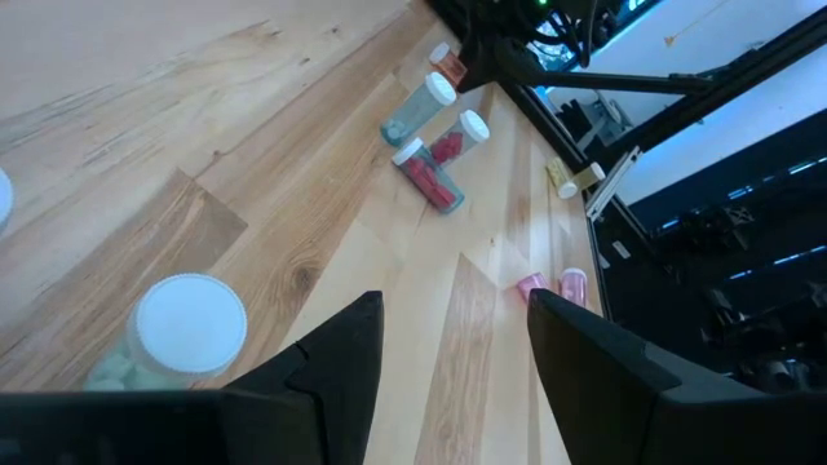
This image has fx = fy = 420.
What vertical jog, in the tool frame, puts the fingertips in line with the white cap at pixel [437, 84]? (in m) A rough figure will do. Up: 0.06 m
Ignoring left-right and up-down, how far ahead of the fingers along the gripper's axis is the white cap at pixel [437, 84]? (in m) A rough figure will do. 0.23 m
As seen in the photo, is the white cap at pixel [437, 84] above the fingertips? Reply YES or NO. YES
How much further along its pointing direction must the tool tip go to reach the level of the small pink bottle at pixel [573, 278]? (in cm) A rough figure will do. 30 cm
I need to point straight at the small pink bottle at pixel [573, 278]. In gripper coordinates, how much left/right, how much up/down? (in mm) Right: 150 mm, down: 133 mm
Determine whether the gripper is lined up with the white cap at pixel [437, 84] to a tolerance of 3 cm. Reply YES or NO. NO
